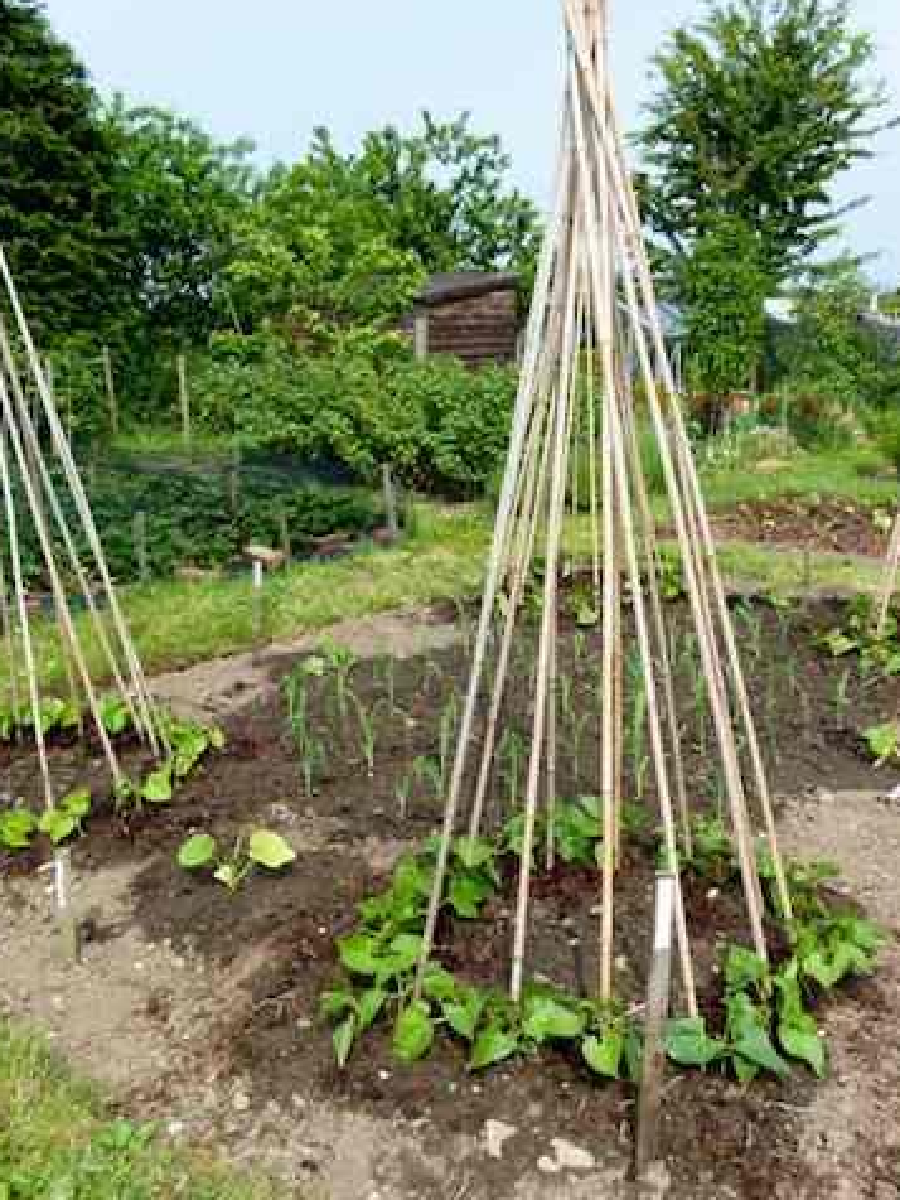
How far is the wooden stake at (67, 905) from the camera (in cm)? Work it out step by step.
Opposite edges: (57, 848), (72, 961)
Physical size ~ 28.8 cm
Size in pixels = sqrt((72 - 57)**2 + (961 - 848)**2) = 114 px
Focal length ~ 1020 px
Distance = focal length * physical size / size in pixels = 1020 * 28.8 / 114 = 257.7 cm
